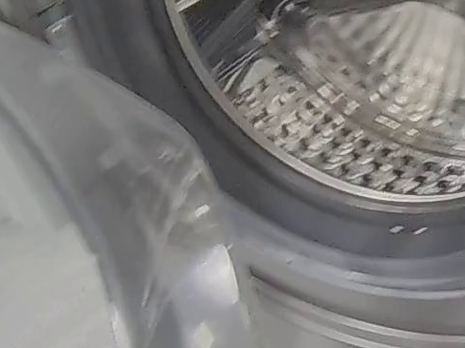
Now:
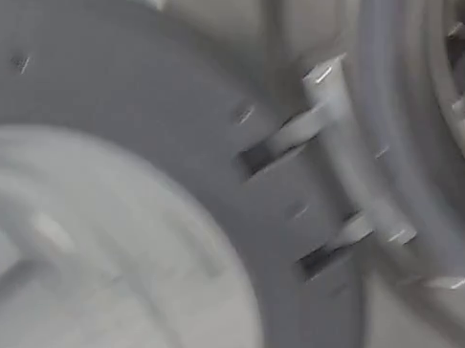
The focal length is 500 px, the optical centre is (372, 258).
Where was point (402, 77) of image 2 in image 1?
[114, 30]
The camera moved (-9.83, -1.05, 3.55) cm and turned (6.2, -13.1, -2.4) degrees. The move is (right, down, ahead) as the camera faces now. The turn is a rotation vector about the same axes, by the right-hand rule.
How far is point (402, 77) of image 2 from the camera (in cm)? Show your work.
Match in image 1: (114, 30)
Lens distortion: too large to triangulate
Depth by eye ~ 26.2 cm
